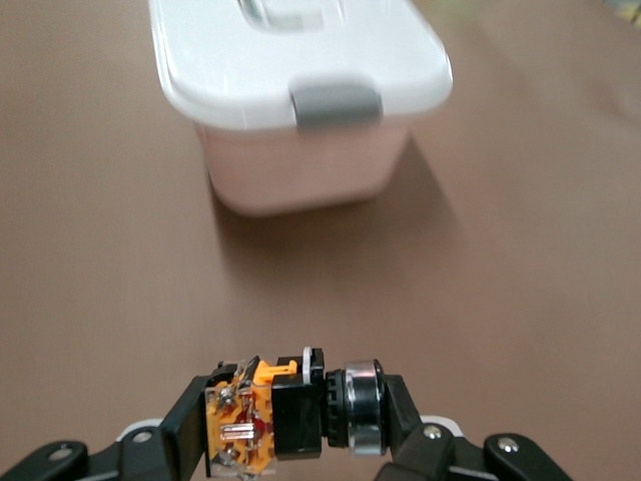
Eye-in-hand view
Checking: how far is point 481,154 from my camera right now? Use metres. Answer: 0.496
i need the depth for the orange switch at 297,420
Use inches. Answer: 5.4
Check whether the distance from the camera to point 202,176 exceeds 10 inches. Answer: Yes
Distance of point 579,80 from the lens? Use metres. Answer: 0.620
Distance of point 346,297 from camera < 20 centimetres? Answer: No
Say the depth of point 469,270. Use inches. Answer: 15.6
